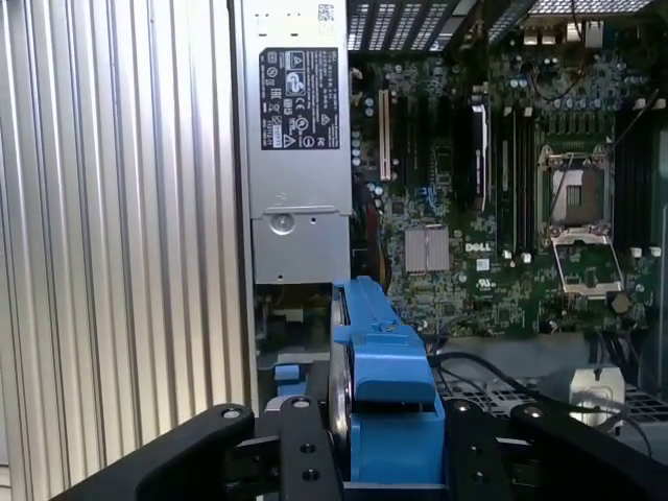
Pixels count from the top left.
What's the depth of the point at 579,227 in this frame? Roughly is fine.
The point at 579,227 is at a depth of 418 millimetres.
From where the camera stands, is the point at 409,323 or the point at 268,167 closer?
For the point at 409,323 versus the point at 268,167, closer to the camera is the point at 268,167.
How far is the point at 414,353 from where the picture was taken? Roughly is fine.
The point at 414,353 has a depth from the camera of 109 millimetres.
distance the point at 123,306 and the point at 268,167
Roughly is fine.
The point at 268,167 lies at a distance from the point at 123,306 of about 266 millimetres.
